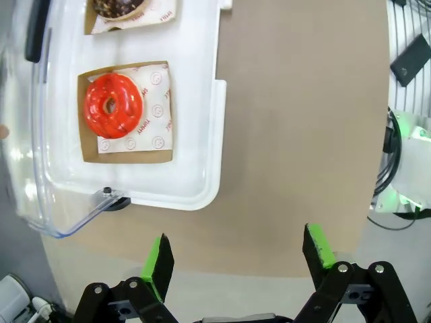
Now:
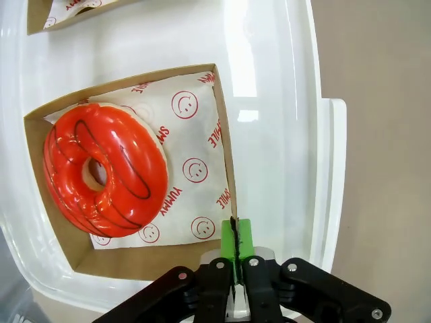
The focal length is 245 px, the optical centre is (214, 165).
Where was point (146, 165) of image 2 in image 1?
[133, 101]
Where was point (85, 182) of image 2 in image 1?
[104, 110]
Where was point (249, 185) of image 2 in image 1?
[182, 120]
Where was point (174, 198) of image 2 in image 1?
[146, 125]
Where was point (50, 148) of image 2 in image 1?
[90, 91]
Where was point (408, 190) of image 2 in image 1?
[286, 140]
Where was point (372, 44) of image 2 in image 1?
[261, 51]
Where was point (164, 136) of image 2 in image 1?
[145, 92]
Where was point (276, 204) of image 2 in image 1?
[196, 132]
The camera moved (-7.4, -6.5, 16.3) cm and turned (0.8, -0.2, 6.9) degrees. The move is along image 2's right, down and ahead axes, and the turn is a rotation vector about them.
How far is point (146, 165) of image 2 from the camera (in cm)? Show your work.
Same point in image 1: (133, 101)
Lens distortion: too large to triangulate
Depth: about 13.5 cm
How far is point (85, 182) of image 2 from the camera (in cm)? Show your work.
Same point in image 1: (104, 110)
Lens distortion: too large to triangulate
Depth: about 14.4 cm
